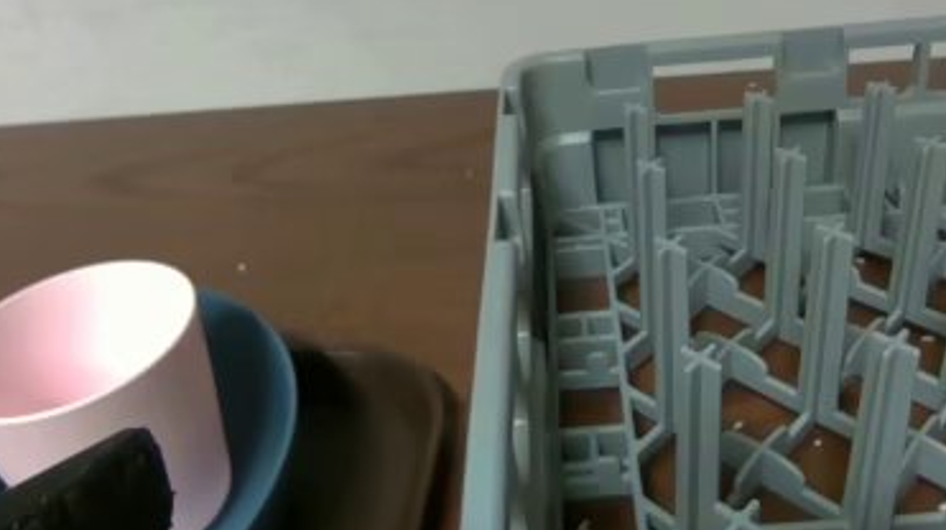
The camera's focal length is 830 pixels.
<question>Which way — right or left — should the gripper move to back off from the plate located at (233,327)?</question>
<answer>right</answer>
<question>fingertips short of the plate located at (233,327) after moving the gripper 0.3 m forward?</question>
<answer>no</answer>
